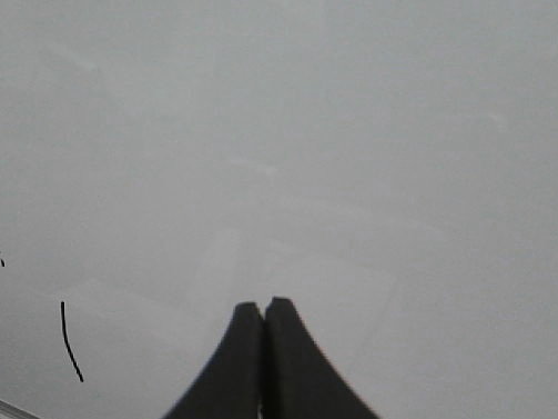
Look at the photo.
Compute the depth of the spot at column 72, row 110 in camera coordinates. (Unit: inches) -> about 13.7 in
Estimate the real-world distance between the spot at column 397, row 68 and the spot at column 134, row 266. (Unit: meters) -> about 0.201 m
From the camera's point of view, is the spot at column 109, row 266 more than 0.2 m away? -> yes
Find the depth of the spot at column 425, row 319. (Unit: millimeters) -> about 294 mm
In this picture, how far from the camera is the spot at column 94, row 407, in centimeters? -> about 37.2 cm
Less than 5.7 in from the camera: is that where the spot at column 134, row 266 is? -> no
